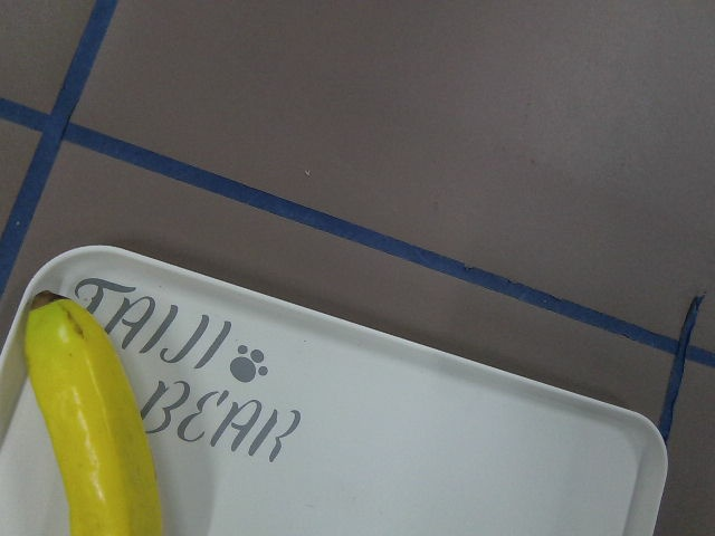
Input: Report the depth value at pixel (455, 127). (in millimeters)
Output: 315 mm
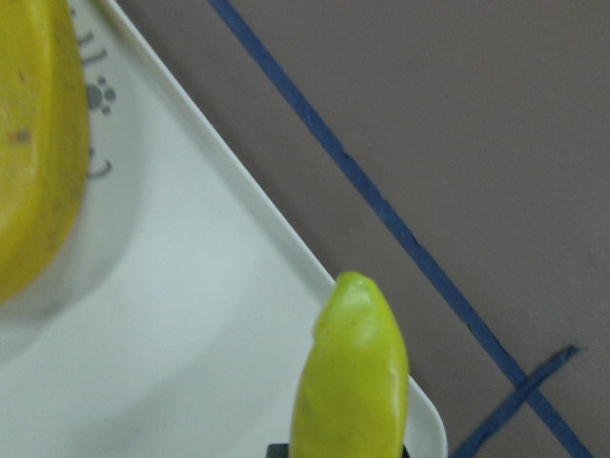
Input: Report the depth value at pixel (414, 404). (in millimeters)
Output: 243 mm
